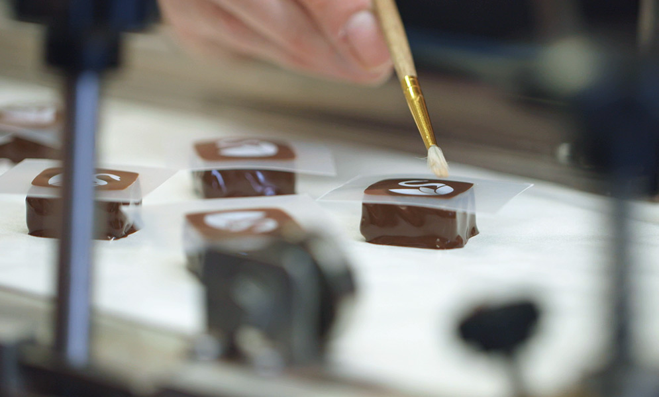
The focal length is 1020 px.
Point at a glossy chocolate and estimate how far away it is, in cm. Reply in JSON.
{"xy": [419, 216], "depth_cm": 26.5}
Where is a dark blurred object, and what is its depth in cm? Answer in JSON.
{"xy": [275, 299], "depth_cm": 17.9}
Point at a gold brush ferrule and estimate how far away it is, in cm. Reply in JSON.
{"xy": [418, 109], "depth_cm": 28.1}
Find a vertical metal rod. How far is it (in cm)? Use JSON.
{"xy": [77, 218], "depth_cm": 19.4}
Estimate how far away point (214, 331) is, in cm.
18.9
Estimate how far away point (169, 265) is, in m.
0.225
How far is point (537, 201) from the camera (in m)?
0.295
